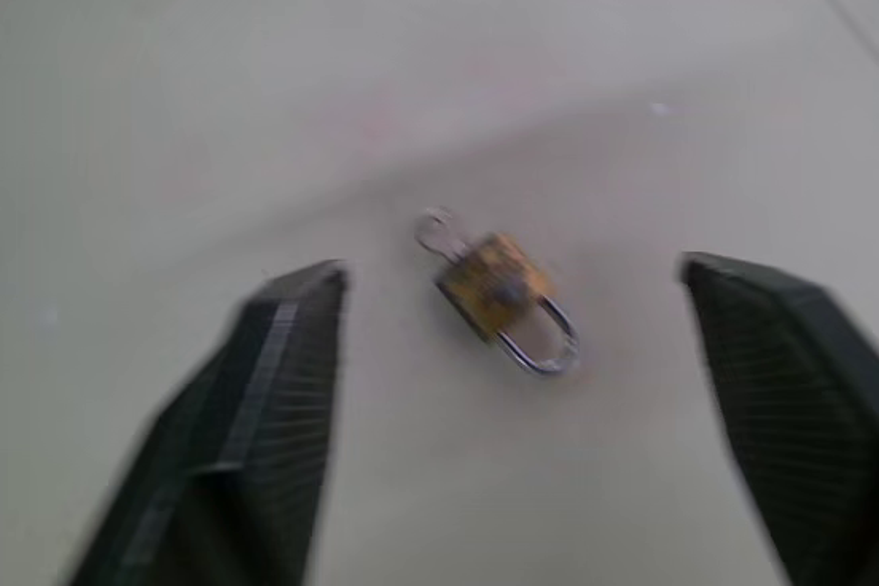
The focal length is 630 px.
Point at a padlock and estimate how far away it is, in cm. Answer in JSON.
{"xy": [491, 281], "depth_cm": 15.7}
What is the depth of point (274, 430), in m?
0.07
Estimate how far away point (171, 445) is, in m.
0.06
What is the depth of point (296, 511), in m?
0.07
